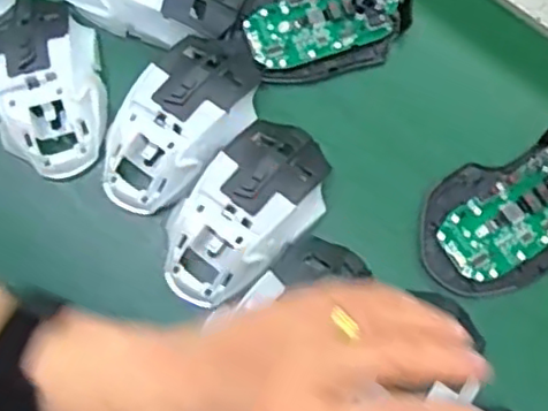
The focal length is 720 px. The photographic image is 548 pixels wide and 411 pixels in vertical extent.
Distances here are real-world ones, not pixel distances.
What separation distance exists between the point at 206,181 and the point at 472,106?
7.24 inches

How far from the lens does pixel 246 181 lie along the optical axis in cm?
39.6

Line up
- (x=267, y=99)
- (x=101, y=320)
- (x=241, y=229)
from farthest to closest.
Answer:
(x=267, y=99) > (x=241, y=229) > (x=101, y=320)

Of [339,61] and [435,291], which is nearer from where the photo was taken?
[435,291]

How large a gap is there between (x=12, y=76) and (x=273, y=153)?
161mm

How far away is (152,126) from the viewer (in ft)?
1.351

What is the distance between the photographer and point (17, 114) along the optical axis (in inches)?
16.56

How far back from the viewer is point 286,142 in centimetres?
41.9

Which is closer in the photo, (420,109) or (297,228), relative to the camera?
(297,228)

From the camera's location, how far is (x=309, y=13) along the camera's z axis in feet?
1.480

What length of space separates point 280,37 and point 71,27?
0.129m

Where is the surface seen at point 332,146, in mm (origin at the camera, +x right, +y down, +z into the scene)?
(37, -37, 450)

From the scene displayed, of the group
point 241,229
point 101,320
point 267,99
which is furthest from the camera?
point 267,99

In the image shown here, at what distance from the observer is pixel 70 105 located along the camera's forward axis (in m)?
0.421

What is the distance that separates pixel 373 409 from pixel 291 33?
0.258 meters

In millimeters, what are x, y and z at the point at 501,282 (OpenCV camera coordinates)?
(129, 44, 409)

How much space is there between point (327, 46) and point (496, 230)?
152mm

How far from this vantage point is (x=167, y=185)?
41.9cm

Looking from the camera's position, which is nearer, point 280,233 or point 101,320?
point 101,320

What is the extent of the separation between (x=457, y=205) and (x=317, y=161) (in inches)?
3.41

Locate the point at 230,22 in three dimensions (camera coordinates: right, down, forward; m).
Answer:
(-0.028, -0.117, 0.451)

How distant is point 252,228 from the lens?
396 mm

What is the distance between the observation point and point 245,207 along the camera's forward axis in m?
0.397
